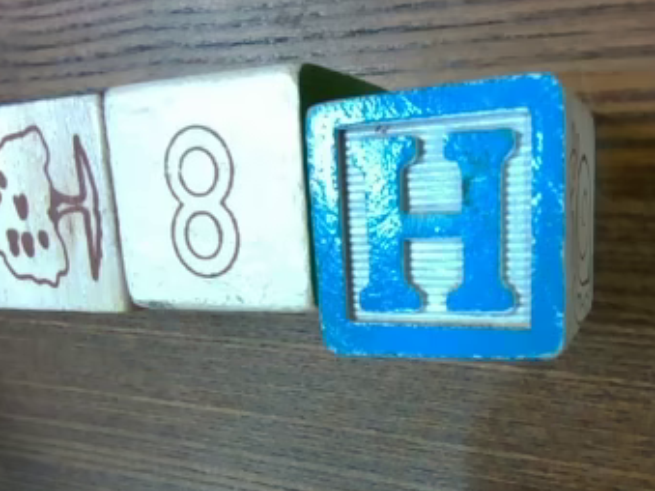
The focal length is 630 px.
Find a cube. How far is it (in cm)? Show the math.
Pixel: (451, 167)
Opposite edges: (451, 86), (451, 356)
Apparent size = 356 - 86 = 270 px
Actual size ≈ 2.9 cm
Depth = focal length × actual size / apparent size = 630 × 2.9 / 270 = 6.8 cm
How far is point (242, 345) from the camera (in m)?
0.118
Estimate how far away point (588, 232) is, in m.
0.084
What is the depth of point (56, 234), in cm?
8.9
